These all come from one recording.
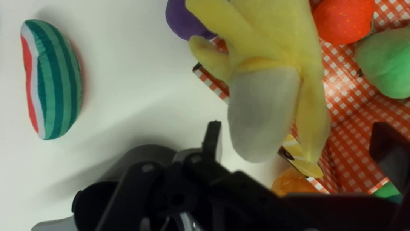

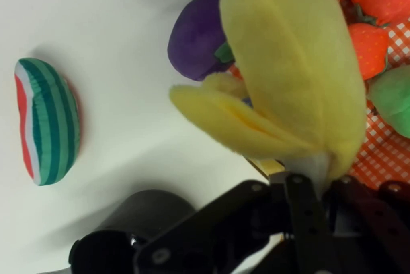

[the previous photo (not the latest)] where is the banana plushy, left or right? right
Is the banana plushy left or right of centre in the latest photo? right
